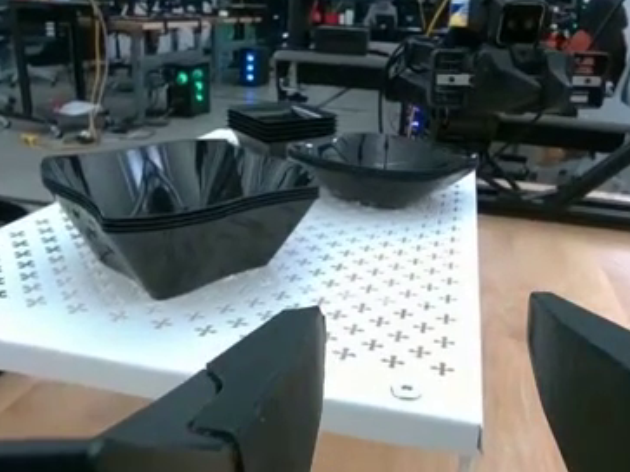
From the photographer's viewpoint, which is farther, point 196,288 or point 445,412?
point 196,288

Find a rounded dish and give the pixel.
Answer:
[382,167]

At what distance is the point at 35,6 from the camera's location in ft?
14.606

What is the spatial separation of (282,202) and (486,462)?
0.675 ft

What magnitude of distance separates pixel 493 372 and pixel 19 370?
1.036 feet

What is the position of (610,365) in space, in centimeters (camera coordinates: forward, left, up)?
(7.2, -4.0, -1.7)

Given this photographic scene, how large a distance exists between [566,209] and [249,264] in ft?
1.946

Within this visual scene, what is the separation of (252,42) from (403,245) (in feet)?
20.529

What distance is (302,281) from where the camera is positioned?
0.780 ft

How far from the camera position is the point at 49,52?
496.6 centimetres

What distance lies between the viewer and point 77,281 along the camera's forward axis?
9.13 inches

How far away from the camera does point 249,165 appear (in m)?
0.274

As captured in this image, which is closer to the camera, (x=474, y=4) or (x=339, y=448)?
(x=339, y=448)

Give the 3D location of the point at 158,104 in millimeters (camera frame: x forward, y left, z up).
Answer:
(5420, 1461, 1243)

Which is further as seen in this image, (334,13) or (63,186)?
(334,13)

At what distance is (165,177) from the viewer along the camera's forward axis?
281 mm

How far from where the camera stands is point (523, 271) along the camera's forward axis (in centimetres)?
57.0

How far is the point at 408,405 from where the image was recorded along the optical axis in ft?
0.546
